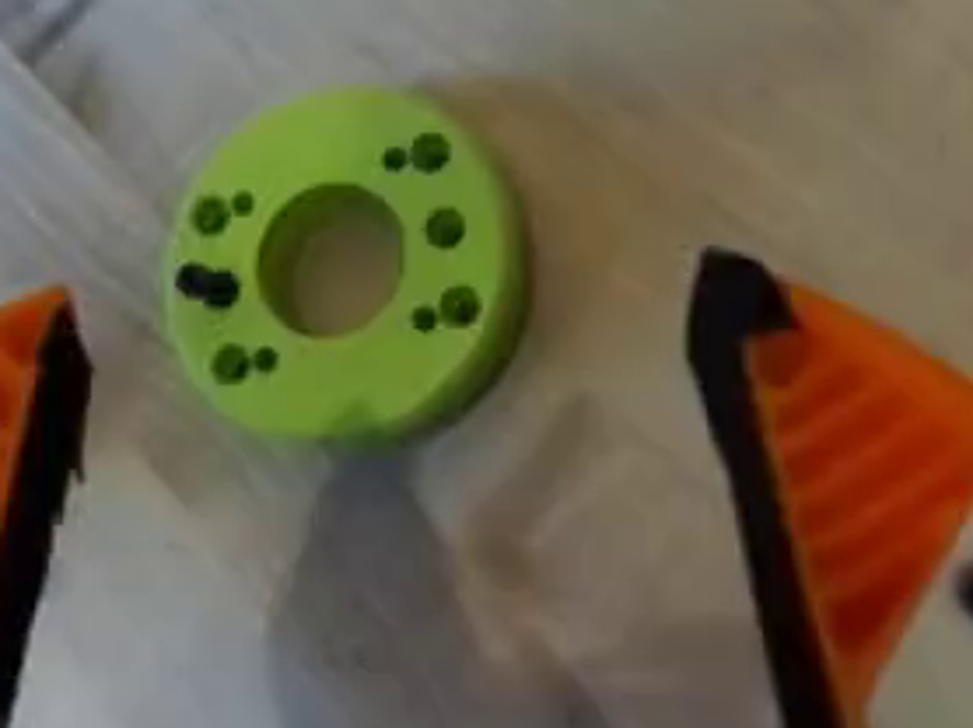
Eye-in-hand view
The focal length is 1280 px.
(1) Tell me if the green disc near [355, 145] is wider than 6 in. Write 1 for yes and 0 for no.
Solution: 0
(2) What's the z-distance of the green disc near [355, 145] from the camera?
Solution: The camera sees the green disc near [355, 145] at a depth of 12.9 in.
